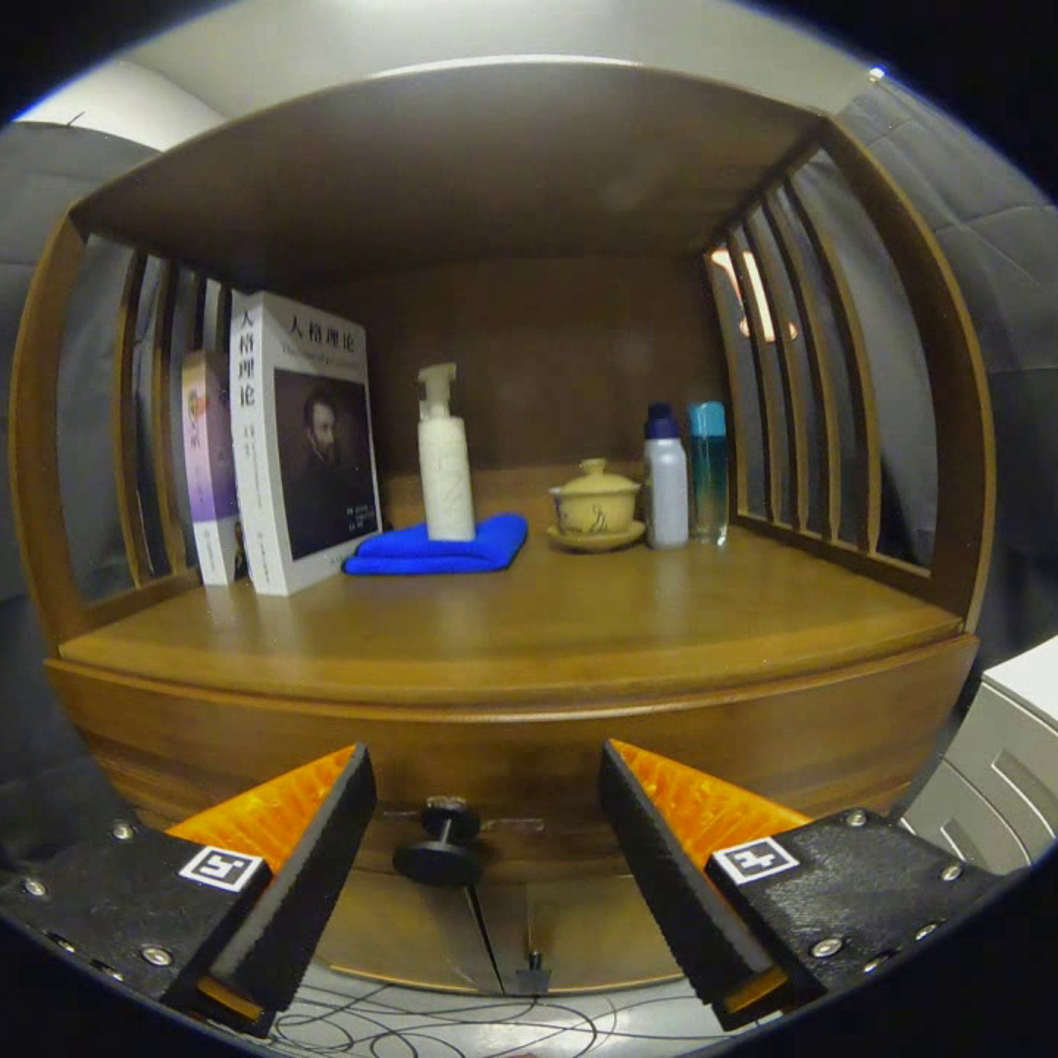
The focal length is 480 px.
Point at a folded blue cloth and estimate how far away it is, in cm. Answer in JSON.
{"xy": [437, 547], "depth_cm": 38.1}
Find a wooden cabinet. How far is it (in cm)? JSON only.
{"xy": [495, 735], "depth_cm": 17.7}
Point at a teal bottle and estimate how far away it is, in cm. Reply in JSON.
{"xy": [709, 470], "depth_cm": 39.2}
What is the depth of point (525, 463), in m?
0.514
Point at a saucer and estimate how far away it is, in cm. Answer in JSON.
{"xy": [598, 544], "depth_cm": 39.2}
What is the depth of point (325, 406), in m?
0.391
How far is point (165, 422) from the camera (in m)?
0.344
